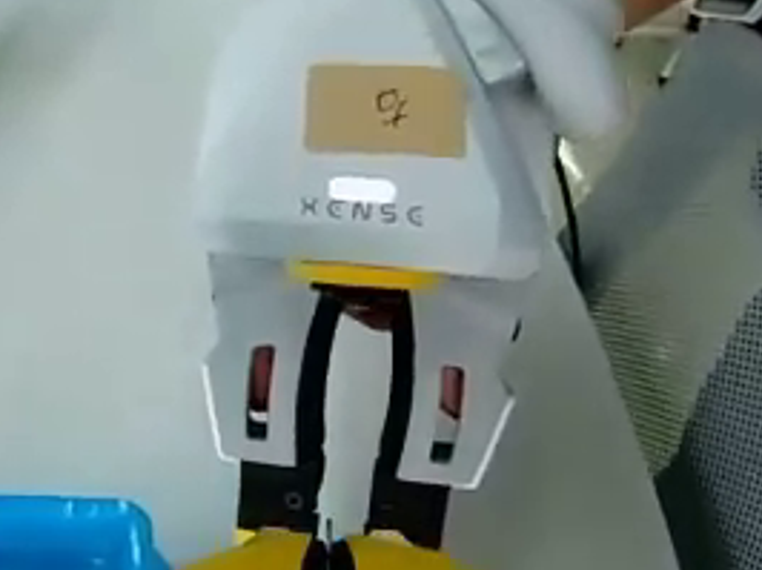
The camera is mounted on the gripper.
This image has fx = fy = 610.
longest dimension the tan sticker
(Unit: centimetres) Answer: 2.5 cm
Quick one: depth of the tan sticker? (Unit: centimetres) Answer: 9.3 cm
